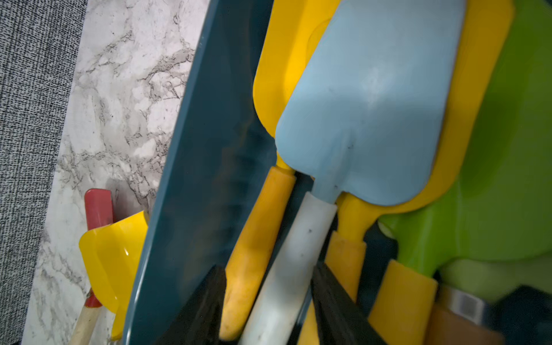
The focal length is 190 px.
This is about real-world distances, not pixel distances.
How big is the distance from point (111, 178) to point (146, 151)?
0.240 feet

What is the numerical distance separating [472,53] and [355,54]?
43 mm

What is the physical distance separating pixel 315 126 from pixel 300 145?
0.011m

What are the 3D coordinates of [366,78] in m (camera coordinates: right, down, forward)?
(0.045, -0.038, 0.088)

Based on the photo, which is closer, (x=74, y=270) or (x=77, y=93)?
(x=74, y=270)

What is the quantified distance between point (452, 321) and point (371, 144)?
68mm

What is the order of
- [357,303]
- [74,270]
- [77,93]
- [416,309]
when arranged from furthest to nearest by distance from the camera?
1. [77,93]
2. [74,270]
3. [357,303]
4. [416,309]

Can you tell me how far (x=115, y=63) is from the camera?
257 mm

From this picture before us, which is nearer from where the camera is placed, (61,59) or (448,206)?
(448,206)

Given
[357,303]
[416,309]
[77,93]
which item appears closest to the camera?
[416,309]

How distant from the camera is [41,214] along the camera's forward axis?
331mm

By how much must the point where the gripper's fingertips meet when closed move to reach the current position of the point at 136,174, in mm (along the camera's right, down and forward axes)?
(-149, -43, 122)

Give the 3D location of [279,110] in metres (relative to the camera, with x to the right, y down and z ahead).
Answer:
(0.006, -0.029, 0.105)

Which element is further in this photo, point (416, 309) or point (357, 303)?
point (357, 303)

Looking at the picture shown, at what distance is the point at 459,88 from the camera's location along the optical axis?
0.078 metres

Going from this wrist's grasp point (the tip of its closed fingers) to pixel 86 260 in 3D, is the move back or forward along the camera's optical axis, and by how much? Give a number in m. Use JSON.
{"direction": "forward", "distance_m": 0.107}

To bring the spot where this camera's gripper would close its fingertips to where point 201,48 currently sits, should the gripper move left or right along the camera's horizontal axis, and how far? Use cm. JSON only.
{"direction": "left", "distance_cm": 2.9}

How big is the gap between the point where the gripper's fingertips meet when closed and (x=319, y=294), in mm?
25

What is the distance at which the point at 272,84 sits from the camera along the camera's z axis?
108mm

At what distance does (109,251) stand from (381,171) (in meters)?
0.228

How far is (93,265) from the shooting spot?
19.8 centimetres

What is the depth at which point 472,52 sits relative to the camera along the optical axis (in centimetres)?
7.6

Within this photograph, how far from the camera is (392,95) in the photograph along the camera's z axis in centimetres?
8.2

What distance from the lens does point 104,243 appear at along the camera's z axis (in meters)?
0.179

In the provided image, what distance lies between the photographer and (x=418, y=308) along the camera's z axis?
0.069 m

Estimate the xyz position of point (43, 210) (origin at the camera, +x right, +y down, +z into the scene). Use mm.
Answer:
(-384, 69, 329)

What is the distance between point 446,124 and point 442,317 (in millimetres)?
70
